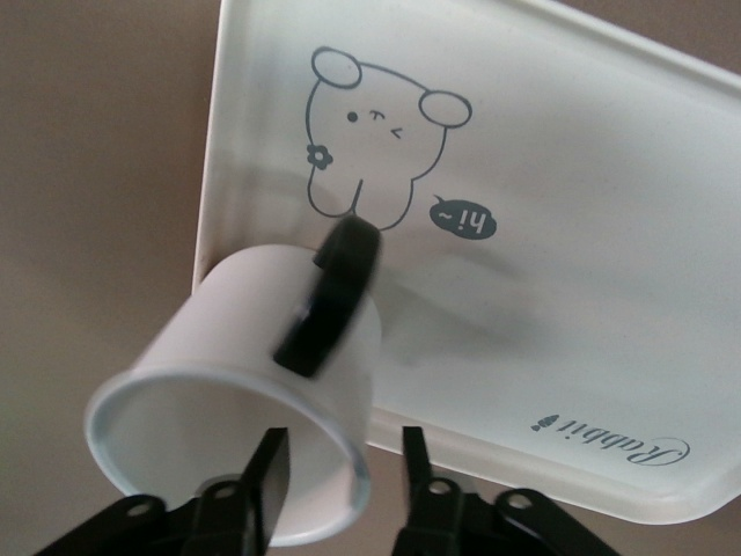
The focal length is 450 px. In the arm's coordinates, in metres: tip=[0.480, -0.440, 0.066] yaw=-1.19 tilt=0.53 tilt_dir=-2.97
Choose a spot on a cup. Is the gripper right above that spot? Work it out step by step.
Cup: pixel (243, 364)
Spot straight below the gripper: (346, 452)
Gap right in the picture: about -0.026 m
Gap up in the picture: about 0.051 m
Picture right, in the arm's axes = (cos(yaw), sin(yaw)) = (cos(-1.19), sin(-1.19)) = (0.372, -0.928)
Picture up, in the arm's axes = (-sin(yaw), cos(yaw)) = (0.928, 0.372)
Move = gap right * picture right + gap up * picture up = -0.026 * (0.372, -0.928) + 0.051 * (0.928, 0.372) = (0.038, 0.043) m
Target = tip + move = (0.480, -0.440) + (0.038, 0.043) = (0.518, -0.397) m
Length of the move = sqrt(0.038^2 + 0.043^2) = 0.057 m
Lined up (within 0.02 m)? 0.057 >= 0.02, so no
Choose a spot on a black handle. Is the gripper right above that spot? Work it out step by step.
Black handle: pixel (345, 257)
Spot straight below the gripper: (346, 452)
Gap right in the picture: about 0.002 m
Gap up in the picture: about 0.079 m
Picture right, in the arm's axes = (cos(yaw), sin(yaw)) = (cos(-1.19), sin(-1.19)) = (0.372, -0.928)
Picture up, in the arm's axes = (-sin(yaw), cos(yaw)) = (0.928, 0.372)
Move = gap right * picture right + gap up * picture up = 0.002 * (0.372, -0.928) + 0.079 * (0.928, 0.372) = (0.074, 0.028) m
Target = tip + move = (0.480, -0.440) + (0.074, 0.028) = (0.554, -0.412) m
Length of the move = sqrt(0.074^2 + 0.028^2) = 0.079 m
Lined up (within 0.02 m)? 0.079 >= 0.02, so no
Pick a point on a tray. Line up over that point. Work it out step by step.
Tray: pixel (541, 159)
Spot straight below the gripper: (346, 452)
Gap right in the picture: about 0.067 m
Gap up in the picture: about 0.085 m
Picture right, in the arm's axes = (cos(yaw), sin(yaw)) = (cos(-1.19), sin(-1.19)) = (0.372, -0.928)
Picture up, in the arm's axes = (-sin(yaw), cos(yaw)) = (0.928, 0.372)
Move = gap right * picture right + gap up * picture up = 0.067 * (0.372, -0.928) + 0.085 * (0.928, 0.372) = (0.104, -0.031) m
Target = tip + move = (0.480, -0.440) + (0.104, -0.031) = (0.584, -0.471) m
Length of the move = sqrt(0.104^2 + (-0.031)^2) = 0.109 m
Already lined up (within 0.02 m)? 0.109 >= 0.02, so no
